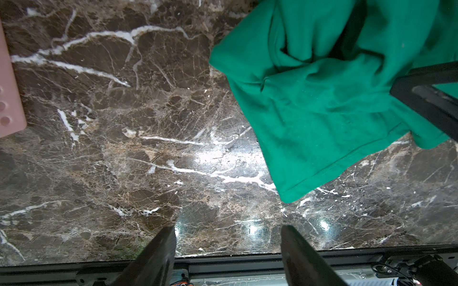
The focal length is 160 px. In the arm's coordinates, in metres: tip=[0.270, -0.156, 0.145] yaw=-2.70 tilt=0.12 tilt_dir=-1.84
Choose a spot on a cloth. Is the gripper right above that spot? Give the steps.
Cloth: at (312, 60)
Spot straight below the gripper: (219, 143)
Gap right in the picture ≈ 0.092 m
Gap up in the picture ≈ 0.095 m
Picture right, in the arm's axes = (cos(yaw), sin(yaw)) = (cos(-2.70), sin(-2.70)) = (-0.904, -0.427)
Picture up, in the arm's axes = (-sin(yaw), cos(yaw)) = (0.427, -0.904)
Move = gap right * picture right + gap up * picture up = 0.092 * (-0.904, -0.427) + 0.095 * (0.427, -0.904) = (-0.043, -0.125) m
Target = tip + move = (0.270, -0.156) + (-0.043, -0.125) = (0.227, -0.281) m
Length of the move = sqrt((-0.043)^2 + (-0.125)^2) = 0.132 m
Lined up (within 0.02 m)? 0.132 >= 0.02, so no
